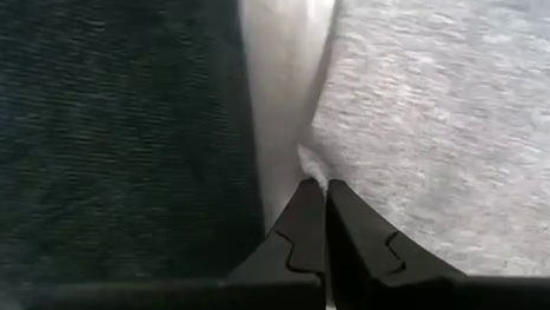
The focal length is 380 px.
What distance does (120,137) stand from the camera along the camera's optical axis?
4.10 inches

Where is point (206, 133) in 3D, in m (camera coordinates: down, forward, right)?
(-0.006, 0.107, -0.019)

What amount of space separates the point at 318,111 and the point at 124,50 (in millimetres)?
56

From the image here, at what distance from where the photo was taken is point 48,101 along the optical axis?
0.330 feet

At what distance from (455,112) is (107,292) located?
107 millimetres

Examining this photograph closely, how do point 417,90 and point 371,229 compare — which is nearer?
point 371,229

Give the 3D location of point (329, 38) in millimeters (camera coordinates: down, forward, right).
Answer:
(-34, 109, 16)

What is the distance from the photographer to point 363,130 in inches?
4.34

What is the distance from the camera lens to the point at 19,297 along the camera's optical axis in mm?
107

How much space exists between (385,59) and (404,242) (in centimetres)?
5.9

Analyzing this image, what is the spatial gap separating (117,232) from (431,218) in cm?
9.3

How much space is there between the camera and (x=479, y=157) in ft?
0.379

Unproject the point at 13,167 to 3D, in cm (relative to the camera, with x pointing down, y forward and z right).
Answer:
(0.3, 10.3, -7.0)

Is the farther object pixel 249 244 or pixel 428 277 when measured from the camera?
pixel 249 244

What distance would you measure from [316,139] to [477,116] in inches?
1.98

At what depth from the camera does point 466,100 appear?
113 millimetres

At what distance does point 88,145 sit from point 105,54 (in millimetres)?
25

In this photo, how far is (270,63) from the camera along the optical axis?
0.351 ft

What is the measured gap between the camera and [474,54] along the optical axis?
11.1 cm

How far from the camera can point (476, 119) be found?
0.114m

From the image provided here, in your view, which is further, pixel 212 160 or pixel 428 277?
pixel 212 160
